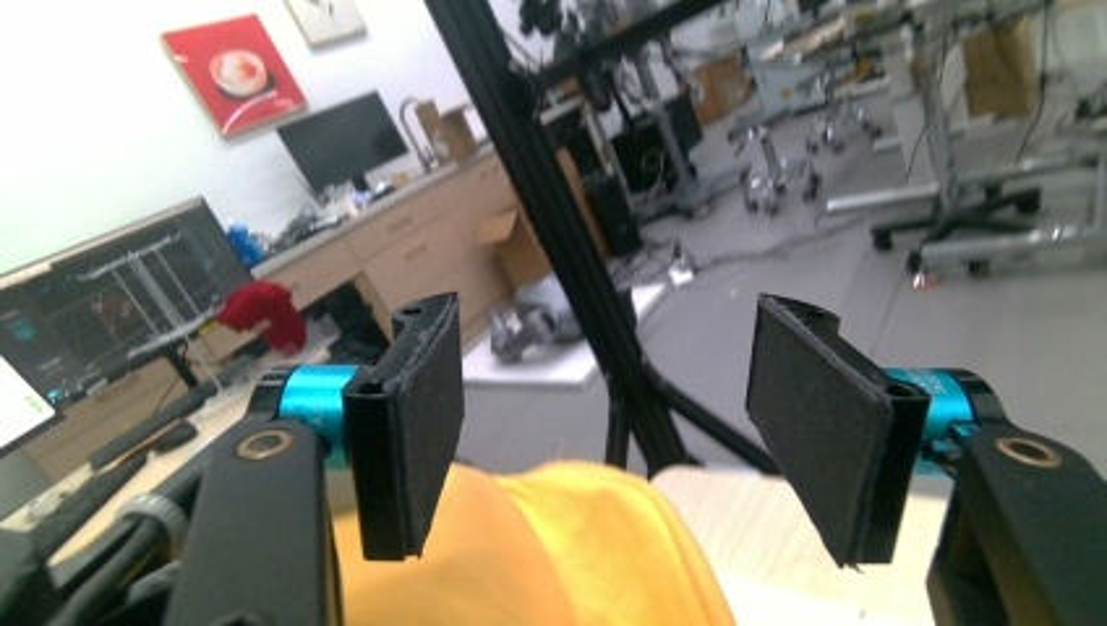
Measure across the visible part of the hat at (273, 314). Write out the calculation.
Physical size ≈ 18.6 cm
Edge pixels: (230, 294), (303, 329)
Size in the image = √((303 − 230)² + (329 − 294)²) = 81 px
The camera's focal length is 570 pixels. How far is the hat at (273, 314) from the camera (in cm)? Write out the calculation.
Depth = focal length × physical size ÷ size in the image = 570 × 18.6 ÷ 81 = 130.9 cm
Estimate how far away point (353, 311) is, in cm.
260.0
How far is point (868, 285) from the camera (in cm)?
185.8
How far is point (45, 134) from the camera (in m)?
2.301
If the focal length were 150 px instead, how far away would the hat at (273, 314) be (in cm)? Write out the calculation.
Depth = focal length × physical size ÷ size in the image = 150 × 18.6 ÷ 81 = 34.4 cm
